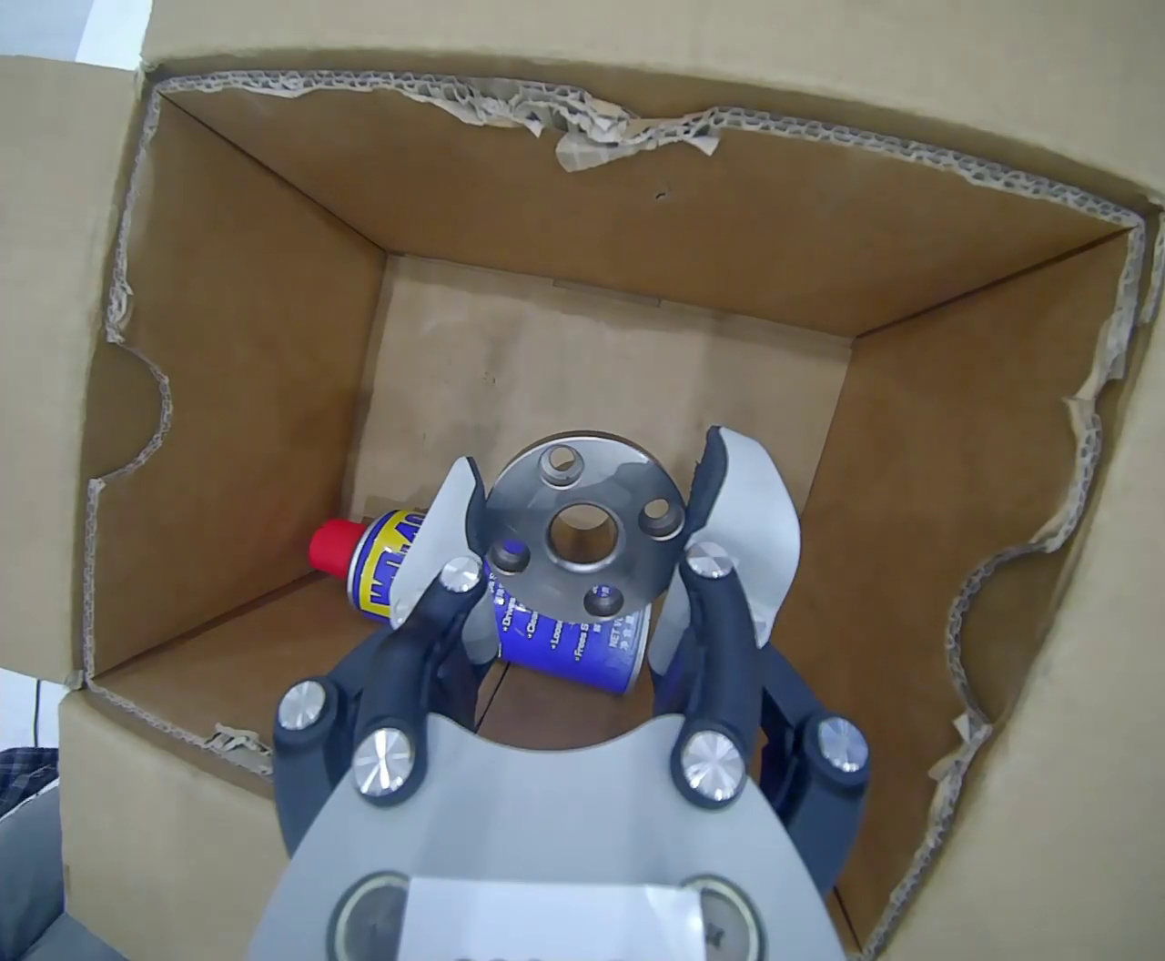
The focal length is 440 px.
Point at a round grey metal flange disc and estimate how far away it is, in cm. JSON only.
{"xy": [612, 475], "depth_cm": 10.8}
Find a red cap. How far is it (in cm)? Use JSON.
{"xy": [333, 545], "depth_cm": 24.3}
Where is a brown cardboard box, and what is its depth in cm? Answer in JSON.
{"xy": [341, 285], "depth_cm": 24.0}
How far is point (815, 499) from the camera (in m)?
0.238
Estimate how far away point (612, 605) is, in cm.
11.6
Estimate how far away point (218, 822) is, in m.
0.138
